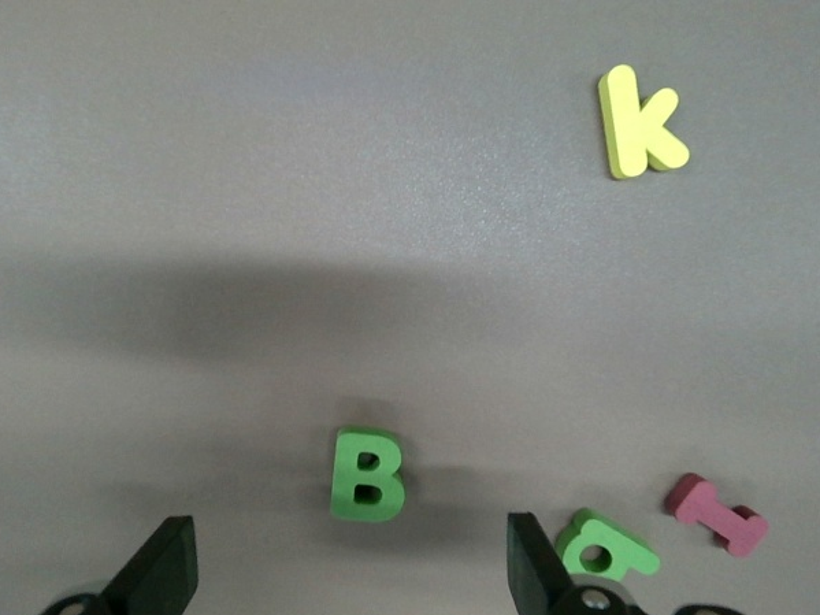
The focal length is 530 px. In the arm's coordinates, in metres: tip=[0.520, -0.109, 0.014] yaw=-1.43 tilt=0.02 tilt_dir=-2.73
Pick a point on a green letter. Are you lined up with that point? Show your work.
Green letter: at (367, 485)
Going straight down, the gripper lands at: (354, 503)
Gap right in the picture ≈ 0.004 m
Gap up in the picture ≈ 0.002 m
Picture right, in the arm's axes = (cos(yaw), sin(yaw)) = (cos(-1.43), sin(-1.43)) = (0.140, -0.990)
Picture up, in the arm's axes = (-sin(yaw), cos(yaw)) = (0.990, 0.140)
Move = gap right × picture right + gap up × picture up = 0.004 × (0.140, -0.990) + 0.002 × (0.990, 0.140) = (0.003, -0.004) m
Goal = tip + move = (0.520, -0.109) + (0.003, -0.004) = (0.523, -0.113) m
Distance to move = √(0.003² + (-0.004)²) = 0.005 m
Lined up (within 0.02 m)? 0.005 < 0.02, so yes
